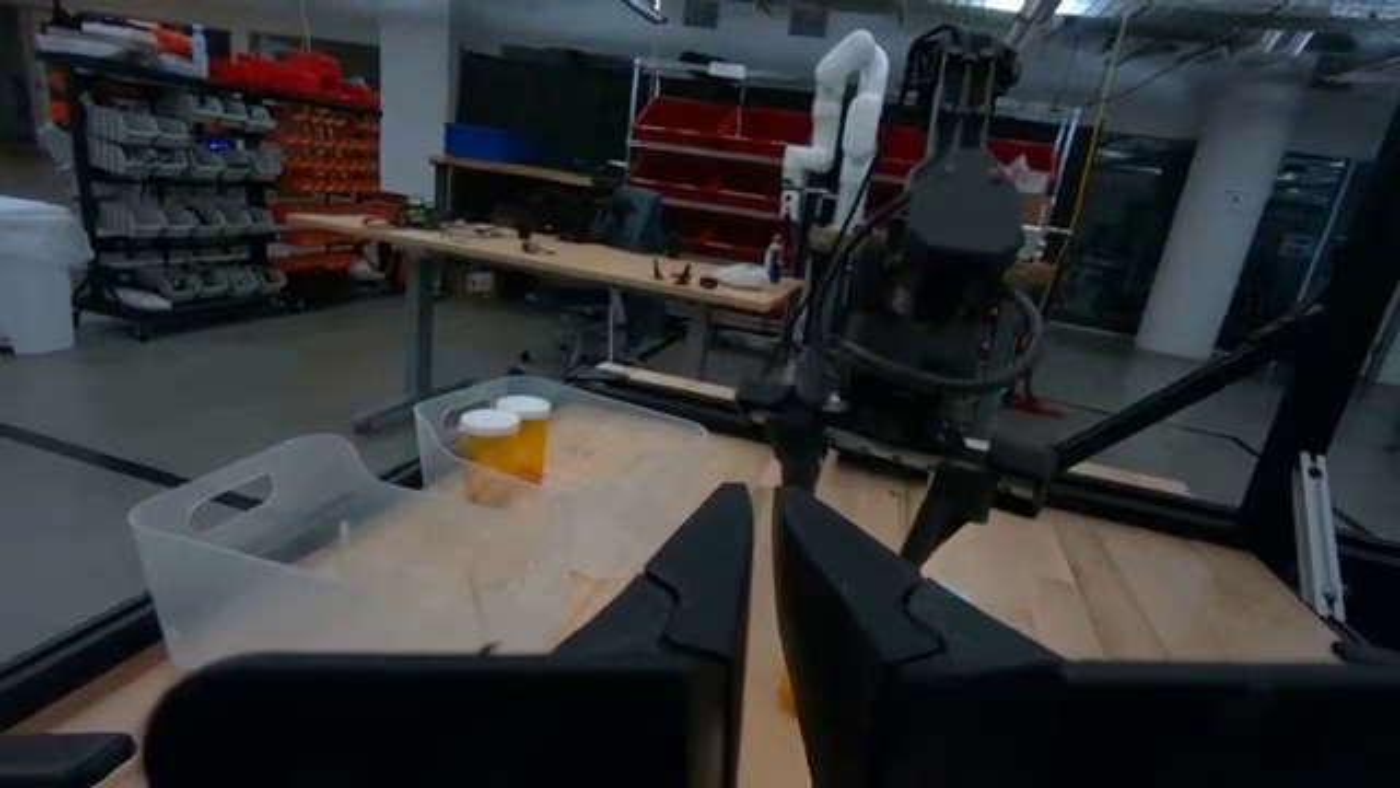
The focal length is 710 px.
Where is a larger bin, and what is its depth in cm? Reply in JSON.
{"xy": [294, 589], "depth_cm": 32.5}
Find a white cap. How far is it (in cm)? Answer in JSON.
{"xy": [484, 423], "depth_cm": 53.4}
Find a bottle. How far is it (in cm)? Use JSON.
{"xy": [775, 248], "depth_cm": 260.9}
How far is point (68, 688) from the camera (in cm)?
33.0
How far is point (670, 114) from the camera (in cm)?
414.4
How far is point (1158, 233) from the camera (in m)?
4.68
